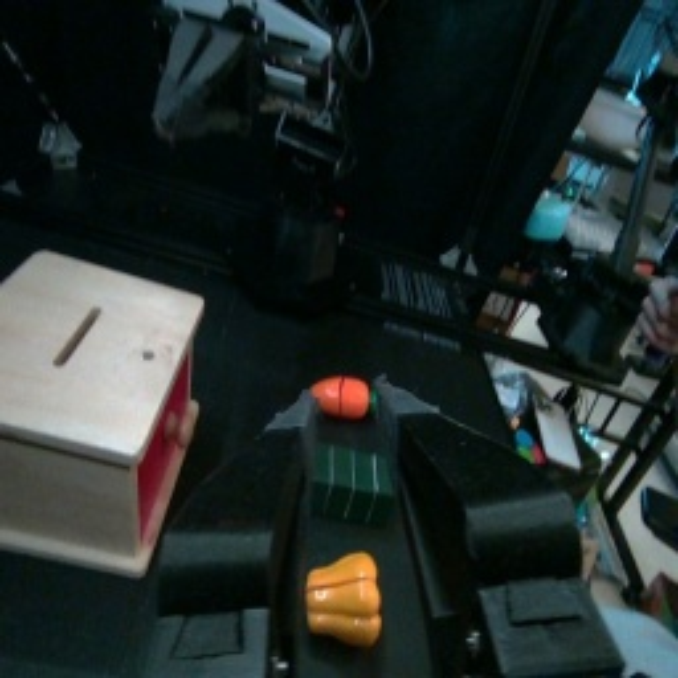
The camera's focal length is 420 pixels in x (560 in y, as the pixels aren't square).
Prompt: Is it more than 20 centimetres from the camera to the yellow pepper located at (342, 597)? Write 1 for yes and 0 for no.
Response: 1

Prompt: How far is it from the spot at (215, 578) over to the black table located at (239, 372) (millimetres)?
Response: 419 millimetres

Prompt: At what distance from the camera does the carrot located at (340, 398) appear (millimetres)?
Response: 455 millimetres

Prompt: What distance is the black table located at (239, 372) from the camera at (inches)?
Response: 18.8 inches

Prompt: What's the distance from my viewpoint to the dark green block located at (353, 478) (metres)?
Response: 0.374 metres

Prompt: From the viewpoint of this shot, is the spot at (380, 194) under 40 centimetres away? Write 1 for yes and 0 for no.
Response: 0

